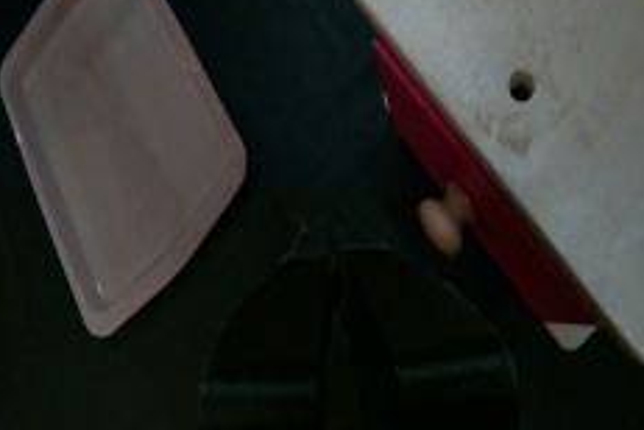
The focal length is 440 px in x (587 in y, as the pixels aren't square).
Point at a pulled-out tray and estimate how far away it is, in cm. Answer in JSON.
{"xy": [132, 154], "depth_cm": 34.7}
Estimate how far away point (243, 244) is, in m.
0.303
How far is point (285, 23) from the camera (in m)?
0.329
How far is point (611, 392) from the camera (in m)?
0.224
